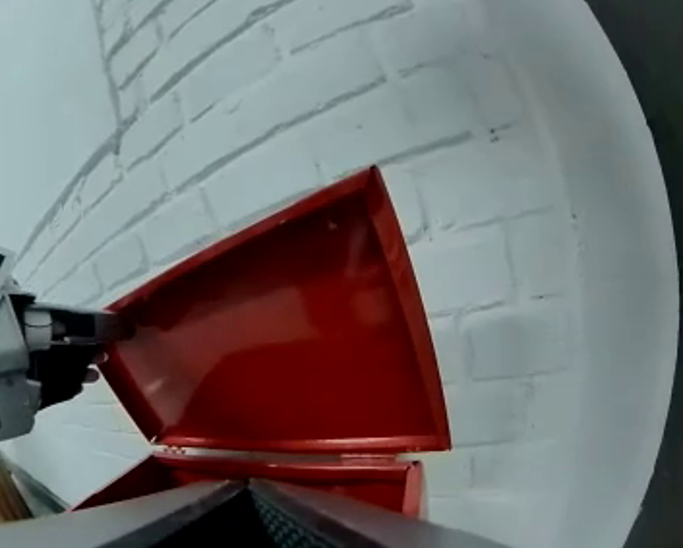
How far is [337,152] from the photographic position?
24.1 cm

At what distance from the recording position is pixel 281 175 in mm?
254

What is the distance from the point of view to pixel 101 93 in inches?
11.55

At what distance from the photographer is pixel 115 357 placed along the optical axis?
23.2 cm

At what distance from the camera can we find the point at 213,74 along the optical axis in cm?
25.8

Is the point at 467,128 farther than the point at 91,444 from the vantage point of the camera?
No

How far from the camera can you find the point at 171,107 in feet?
0.898

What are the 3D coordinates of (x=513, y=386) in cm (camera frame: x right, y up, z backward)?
(14.2, -8.1, -22.3)

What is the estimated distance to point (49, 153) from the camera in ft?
1.107

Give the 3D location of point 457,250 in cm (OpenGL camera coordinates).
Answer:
(8.6, 1.8, -22.7)

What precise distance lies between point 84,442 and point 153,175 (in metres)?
0.653

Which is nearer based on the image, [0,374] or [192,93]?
[0,374]

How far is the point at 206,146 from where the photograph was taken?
268 millimetres

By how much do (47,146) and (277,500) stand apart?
0.625 m

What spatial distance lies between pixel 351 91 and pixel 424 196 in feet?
0.329

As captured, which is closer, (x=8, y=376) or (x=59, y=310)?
(x=8, y=376)

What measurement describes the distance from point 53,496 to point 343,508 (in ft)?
5.310

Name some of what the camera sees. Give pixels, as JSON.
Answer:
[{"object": "raised lid", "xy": [283, 334]}]
